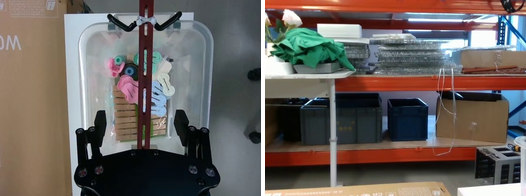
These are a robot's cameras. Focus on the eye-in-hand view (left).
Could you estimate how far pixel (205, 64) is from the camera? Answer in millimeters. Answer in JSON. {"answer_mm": 238}
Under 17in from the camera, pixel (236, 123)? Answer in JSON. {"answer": false}
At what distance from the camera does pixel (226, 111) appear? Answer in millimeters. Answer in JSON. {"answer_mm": 1006}
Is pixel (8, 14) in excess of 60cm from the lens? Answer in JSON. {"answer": false}
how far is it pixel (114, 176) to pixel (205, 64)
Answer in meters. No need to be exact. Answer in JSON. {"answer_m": 0.21}
